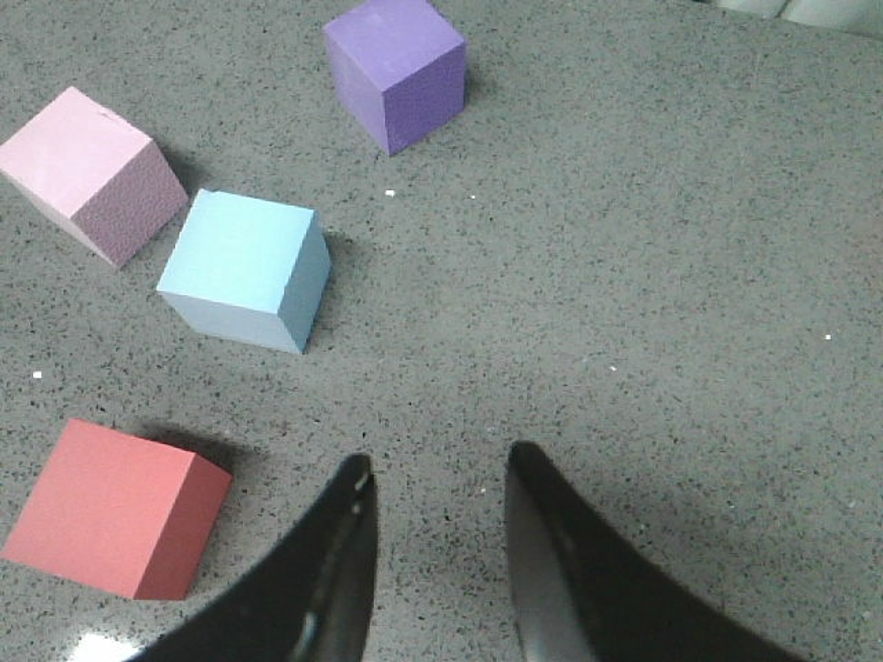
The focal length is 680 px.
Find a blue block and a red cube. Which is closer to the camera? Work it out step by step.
Blue block: at (246, 272), depth ≈ 33.1 cm
Red cube: at (117, 517), depth ≈ 28.7 cm
Depths: 28.7 < 33.1
Closer: red cube
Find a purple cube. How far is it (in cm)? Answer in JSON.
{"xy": [396, 55], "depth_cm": 38.6}
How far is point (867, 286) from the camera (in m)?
0.399
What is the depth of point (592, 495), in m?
0.350
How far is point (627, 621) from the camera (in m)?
0.067
